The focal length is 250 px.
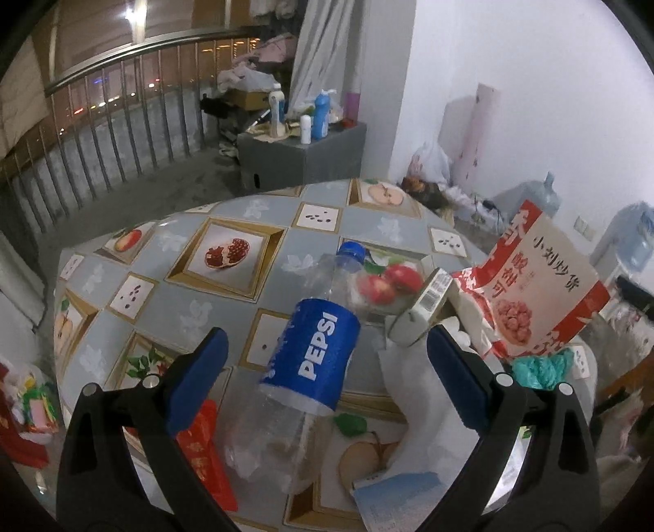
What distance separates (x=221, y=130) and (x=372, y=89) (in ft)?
3.248

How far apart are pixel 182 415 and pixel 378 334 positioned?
0.674ft

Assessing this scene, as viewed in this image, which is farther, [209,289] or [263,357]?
[209,289]

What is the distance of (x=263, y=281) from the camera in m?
0.275

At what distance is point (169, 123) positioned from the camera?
1443 mm

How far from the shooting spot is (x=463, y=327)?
0.222 m

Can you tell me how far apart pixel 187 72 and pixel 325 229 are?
1.970 m

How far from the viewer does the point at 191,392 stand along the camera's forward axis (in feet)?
0.226

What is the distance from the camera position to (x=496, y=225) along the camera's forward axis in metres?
1.187

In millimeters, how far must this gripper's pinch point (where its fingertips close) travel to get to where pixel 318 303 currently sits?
58

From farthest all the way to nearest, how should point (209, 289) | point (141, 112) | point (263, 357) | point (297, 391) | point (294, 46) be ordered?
point (141, 112)
point (294, 46)
point (209, 289)
point (263, 357)
point (297, 391)

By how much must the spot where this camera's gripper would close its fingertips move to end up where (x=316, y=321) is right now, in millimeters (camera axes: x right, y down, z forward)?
(-9, 9, 45)

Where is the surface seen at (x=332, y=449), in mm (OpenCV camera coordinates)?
(2, 150, 157)

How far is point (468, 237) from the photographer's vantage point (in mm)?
1168

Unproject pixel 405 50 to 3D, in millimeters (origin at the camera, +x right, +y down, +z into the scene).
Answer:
(359, -986, 834)

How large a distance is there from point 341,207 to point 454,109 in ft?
4.903

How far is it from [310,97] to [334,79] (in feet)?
0.648

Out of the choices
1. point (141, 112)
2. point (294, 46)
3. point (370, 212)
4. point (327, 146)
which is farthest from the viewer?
point (141, 112)

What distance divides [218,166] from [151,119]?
28.74 inches

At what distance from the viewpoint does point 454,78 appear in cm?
115.2

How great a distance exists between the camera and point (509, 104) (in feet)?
3.188

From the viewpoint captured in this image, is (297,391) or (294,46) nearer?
(297,391)

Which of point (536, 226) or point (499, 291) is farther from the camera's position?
point (499, 291)

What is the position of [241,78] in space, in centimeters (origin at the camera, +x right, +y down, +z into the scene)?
(-48.9, -101.4, 107.0)

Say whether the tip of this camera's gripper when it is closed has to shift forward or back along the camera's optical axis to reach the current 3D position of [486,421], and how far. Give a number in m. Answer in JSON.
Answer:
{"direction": "back", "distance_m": 0.077}

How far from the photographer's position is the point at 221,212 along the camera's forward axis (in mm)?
363

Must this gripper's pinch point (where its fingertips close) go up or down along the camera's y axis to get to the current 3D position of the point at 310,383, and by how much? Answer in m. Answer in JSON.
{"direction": "down", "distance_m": 0.043}
